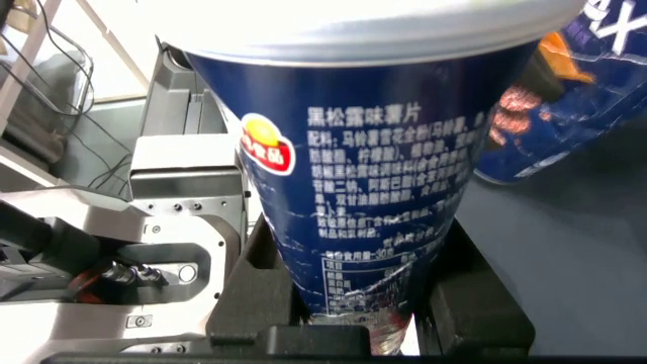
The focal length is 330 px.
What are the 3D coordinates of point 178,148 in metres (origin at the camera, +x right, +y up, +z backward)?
(-0.188, 0.043, -0.431)

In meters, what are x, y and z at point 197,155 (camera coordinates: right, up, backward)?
(-0.161, 0.033, -0.426)

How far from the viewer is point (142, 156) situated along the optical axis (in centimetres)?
42.3

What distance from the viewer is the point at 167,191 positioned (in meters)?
0.42

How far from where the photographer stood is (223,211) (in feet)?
1.39

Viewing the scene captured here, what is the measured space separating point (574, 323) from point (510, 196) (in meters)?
0.09

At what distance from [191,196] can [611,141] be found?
439 mm

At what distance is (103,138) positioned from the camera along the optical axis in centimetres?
153.2

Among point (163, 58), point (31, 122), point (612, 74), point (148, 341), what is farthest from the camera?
point (31, 122)

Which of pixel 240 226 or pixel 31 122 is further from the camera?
pixel 31 122

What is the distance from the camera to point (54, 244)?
26.2cm

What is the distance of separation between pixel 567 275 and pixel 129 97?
6.076 ft

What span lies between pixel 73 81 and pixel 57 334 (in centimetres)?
183.9

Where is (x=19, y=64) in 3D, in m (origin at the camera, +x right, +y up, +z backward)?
(-0.832, 0.321, -0.902)

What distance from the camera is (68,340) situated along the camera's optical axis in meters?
0.31

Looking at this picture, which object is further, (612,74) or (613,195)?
(613,195)

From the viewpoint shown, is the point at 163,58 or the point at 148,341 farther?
the point at 163,58

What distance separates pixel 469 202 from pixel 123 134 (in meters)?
1.66

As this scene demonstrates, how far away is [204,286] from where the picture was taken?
14.61 inches

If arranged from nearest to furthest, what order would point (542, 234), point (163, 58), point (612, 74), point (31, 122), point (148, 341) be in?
point (612, 74) → point (542, 234) → point (148, 341) → point (163, 58) → point (31, 122)

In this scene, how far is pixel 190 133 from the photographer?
44.6 cm

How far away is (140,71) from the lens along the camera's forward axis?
1552 millimetres

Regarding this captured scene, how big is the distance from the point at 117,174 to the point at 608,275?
5.322 ft
